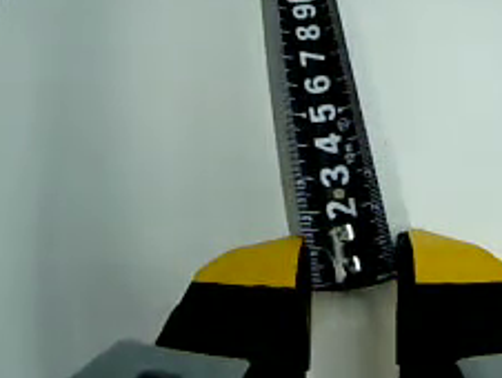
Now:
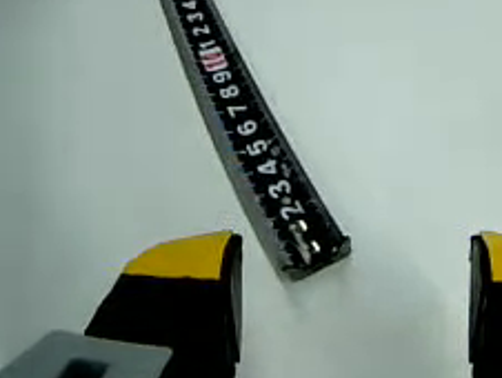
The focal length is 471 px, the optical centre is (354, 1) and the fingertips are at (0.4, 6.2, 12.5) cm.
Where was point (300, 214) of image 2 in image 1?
[351, 217]
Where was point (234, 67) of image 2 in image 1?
[321, 3]
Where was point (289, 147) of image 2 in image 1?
[362, 123]
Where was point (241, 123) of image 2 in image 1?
[311, 77]
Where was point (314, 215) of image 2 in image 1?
[368, 225]
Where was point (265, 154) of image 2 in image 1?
[329, 125]
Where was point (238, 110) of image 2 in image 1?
[313, 58]
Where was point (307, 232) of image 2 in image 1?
[352, 243]
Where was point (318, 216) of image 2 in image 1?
[373, 227]
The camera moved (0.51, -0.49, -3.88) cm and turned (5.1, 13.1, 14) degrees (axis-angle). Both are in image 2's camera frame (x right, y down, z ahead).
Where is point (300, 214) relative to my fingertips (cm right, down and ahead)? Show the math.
Match in image 1: (351, 217)
Lens distortion: too large to triangulate
Depth ≈ 15.5 cm
Right of the camera ≈ -1.9 cm
Down from the camera ≈ 7.6 cm
Offset = (right, down, depth) - fingertips = (-1.9, 7.6, 15.5) - (0.4, 6.2, 12.5) = (-2.3, 1.4, 3.0) cm
Between the fingers? no
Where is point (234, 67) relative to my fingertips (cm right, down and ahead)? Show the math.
Match in image 1: (321, 3)
Lens distortion: too large to triangulate
Depth ≈ 20.0 cm
Right of the camera ≈ -5.3 cm
Down from the camera ≈ 2.9 cm
Offset = (right, down, depth) - fingertips = (-5.3, 2.9, 20.0) - (0.4, 6.2, 12.5) = (-5.7, -3.3, 7.5) cm
Between the fingers? no
